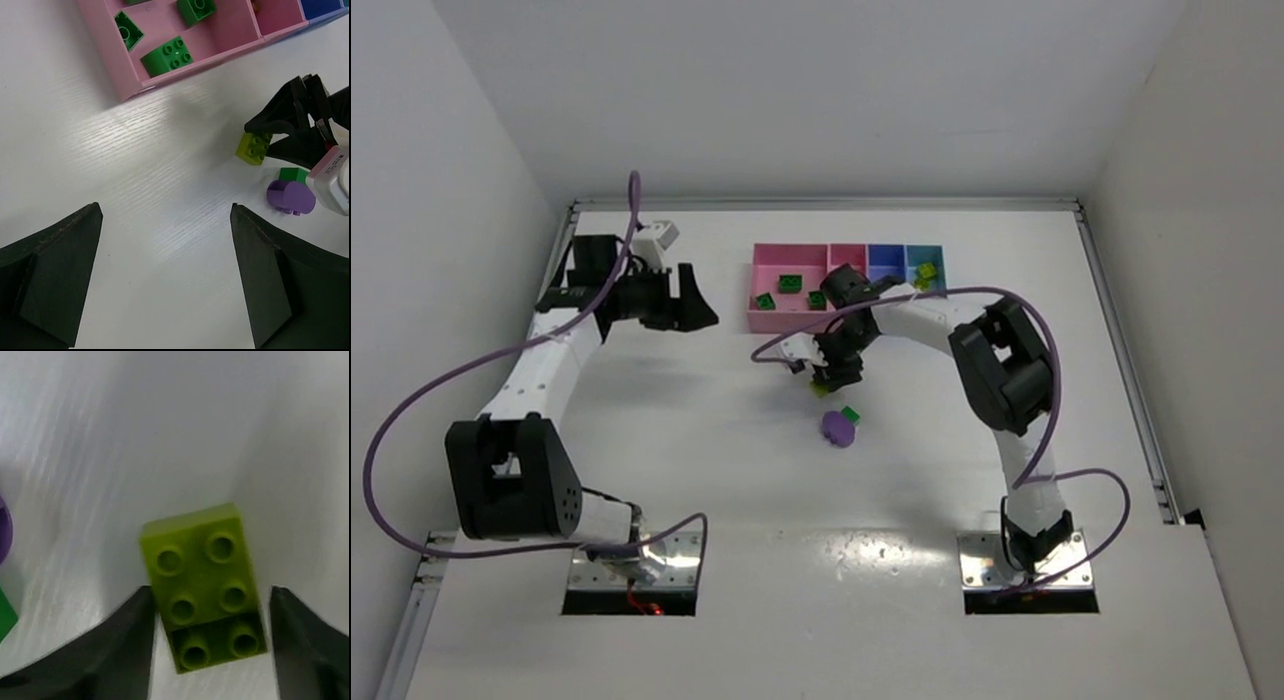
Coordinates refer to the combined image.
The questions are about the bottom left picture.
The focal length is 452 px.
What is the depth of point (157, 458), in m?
0.143
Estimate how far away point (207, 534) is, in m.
0.128
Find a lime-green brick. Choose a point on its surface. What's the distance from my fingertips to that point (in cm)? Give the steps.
Where the fingertips would meet: at (211, 600), depth ≈ 14.9 cm
Lime-green brick: at (200, 580), depth ≈ 13.2 cm
Forward = object depth - fingertip depth = 13.2 - 14.9 = -1.7 cm
Right of the fingertips ≈ -0.3 cm
Down from the fingertips ≈ -0.8 cm
Distance = √(forward² + right² + down²) = √((-1.7)² + (-0.3)² + (-0.8)²) = 1.9 cm
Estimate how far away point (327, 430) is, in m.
0.145
